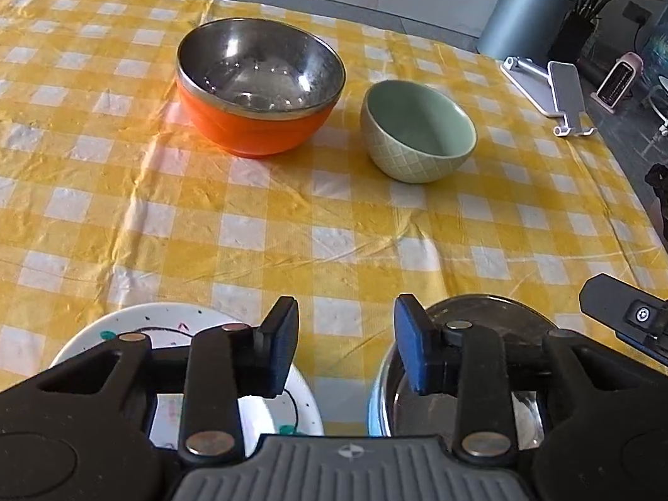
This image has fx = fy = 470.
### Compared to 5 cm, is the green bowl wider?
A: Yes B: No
A

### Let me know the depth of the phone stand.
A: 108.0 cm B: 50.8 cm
B

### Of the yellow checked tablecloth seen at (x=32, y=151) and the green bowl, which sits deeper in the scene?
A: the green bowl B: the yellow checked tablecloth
A

